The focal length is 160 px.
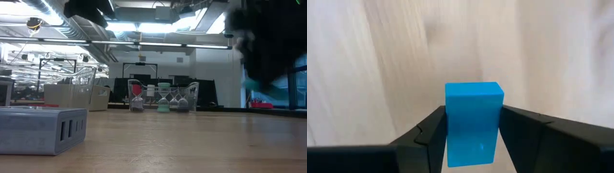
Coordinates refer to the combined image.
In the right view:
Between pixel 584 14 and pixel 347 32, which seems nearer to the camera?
pixel 347 32

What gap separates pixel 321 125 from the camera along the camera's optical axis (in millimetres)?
137

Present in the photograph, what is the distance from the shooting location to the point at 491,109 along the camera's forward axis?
96 mm

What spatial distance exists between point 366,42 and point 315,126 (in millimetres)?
87

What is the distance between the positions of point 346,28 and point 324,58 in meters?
0.031

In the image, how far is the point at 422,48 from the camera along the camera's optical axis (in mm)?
142

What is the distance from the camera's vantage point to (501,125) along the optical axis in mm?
97

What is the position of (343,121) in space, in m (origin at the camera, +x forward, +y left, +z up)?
(0.139, 0.105, -0.031)

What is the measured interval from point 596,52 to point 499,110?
0.539 feet

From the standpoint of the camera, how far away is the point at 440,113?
9.0 cm

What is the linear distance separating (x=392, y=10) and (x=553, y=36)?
0.160m

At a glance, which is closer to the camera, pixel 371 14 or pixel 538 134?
pixel 538 134

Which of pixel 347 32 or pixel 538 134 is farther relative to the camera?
pixel 347 32

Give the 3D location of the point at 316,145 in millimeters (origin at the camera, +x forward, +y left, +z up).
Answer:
(138, 128, -53)

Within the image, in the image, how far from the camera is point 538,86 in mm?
172

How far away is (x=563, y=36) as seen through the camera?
0.168 m

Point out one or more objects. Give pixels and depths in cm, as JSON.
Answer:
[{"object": "bright blue block", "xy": [473, 120], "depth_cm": 9.7}]

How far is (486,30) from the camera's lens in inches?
5.95
